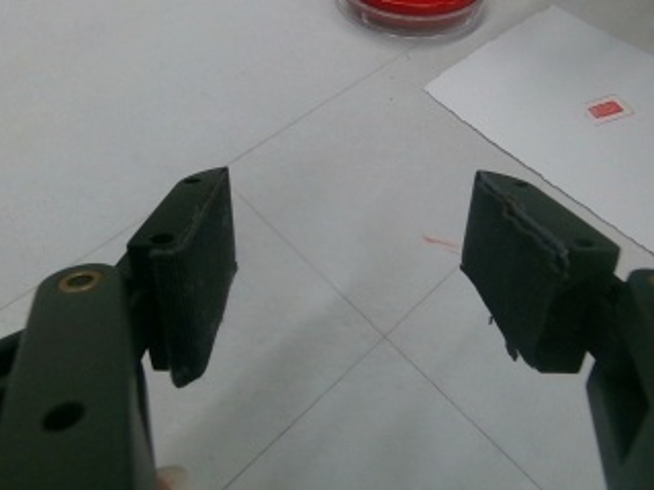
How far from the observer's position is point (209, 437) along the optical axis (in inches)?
4.95

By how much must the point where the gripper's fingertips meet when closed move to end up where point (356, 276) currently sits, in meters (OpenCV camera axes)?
(0.007, 0.015, 0.045)

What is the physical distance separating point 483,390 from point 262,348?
0.07m

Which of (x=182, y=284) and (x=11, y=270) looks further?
(x=11, y=270)

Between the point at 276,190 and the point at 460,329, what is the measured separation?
0.08m

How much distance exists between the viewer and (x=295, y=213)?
16.7 centimetres

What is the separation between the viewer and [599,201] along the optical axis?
0.17m

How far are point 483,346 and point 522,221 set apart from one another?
6.6 cm

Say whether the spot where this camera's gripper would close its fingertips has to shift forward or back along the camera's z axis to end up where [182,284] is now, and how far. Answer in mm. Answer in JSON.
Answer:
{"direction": "back", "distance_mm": 31}

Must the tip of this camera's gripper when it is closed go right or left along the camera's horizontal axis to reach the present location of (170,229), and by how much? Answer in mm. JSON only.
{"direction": "left", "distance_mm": 32}

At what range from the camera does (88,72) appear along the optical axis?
207mm

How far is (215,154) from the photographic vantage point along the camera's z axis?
0.18 meters

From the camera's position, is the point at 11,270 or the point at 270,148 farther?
the point at 270,148

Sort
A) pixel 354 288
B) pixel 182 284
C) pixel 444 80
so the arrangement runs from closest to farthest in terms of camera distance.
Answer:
pixel 182 284 → pixel 354 288 → pixel 444 80

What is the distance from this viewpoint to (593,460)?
0.12 metres

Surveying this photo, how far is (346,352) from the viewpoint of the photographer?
13.9 centimetres

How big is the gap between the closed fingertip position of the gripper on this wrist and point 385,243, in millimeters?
55

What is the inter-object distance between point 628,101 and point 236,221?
0.595 feet

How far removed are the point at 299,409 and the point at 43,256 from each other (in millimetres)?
106

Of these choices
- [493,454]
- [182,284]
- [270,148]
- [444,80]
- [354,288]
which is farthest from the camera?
[444,80]

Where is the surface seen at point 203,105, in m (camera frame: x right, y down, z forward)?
(-0.055, -0.062, 0.196)

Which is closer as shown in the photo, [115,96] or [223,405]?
[223,405]

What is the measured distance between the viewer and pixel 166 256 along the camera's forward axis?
7.3cm

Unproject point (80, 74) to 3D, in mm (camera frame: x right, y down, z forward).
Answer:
(-116, -80, 206)

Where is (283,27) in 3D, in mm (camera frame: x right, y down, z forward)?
(-23, -111, 226)

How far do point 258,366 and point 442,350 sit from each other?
58mm

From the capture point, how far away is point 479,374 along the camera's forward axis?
0.446 ft
